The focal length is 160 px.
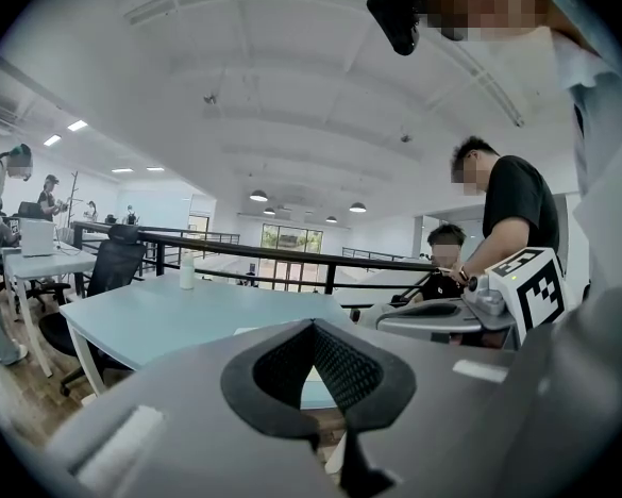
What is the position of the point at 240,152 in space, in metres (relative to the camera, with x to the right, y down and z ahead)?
(-2.188, -2.963, 4.253)

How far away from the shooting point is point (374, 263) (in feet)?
4.199

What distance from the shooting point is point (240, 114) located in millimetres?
2753

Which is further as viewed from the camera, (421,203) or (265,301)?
(421,203)

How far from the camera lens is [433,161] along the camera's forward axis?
319.8 cm

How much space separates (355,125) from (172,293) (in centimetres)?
410.5

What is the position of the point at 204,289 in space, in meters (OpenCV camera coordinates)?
(-0.611, 0.241, 0.818)

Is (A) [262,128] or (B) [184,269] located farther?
(A) [262,128]

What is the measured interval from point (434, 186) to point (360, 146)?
216.5 centimetres

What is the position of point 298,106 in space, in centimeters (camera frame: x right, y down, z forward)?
(-27.2, -290.5, 259.4)

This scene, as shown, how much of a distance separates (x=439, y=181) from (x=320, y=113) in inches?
128.10

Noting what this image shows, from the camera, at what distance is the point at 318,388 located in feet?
1.060

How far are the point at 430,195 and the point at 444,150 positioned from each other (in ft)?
3.984

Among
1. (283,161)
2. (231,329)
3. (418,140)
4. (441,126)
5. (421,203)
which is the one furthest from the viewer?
(283,161)

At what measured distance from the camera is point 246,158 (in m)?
4.469

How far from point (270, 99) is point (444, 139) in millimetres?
3911

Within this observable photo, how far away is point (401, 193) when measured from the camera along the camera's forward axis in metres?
4.409

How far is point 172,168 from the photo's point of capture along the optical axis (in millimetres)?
2436

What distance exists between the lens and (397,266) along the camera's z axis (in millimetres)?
1317

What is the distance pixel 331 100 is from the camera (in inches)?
92.33

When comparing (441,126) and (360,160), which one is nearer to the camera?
(441,126)

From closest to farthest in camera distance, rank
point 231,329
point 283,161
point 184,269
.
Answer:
point 231,329
point 184,269
point 283,161

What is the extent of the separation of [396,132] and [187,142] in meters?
4.634
